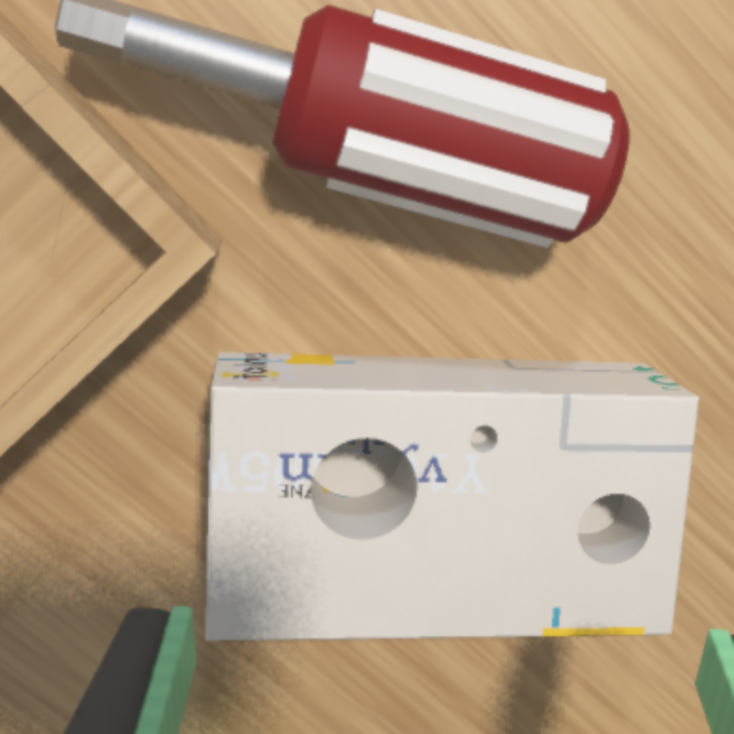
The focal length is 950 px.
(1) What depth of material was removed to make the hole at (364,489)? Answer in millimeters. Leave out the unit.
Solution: 18
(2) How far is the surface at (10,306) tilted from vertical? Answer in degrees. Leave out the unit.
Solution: 90
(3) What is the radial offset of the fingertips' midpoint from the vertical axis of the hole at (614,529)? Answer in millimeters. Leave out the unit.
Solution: 34
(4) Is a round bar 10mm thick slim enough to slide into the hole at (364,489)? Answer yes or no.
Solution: yes
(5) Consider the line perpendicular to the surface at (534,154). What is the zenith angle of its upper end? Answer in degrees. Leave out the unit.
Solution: 4
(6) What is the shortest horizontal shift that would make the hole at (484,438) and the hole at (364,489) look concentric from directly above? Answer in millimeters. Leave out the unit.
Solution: 20
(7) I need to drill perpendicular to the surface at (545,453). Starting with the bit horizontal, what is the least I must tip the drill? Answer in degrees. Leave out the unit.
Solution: 90
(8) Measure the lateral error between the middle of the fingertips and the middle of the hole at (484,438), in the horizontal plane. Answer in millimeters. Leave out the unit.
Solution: 20
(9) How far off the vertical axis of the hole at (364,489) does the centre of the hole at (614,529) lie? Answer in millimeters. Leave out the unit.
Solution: 42
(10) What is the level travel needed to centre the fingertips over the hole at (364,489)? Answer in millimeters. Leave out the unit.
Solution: 11
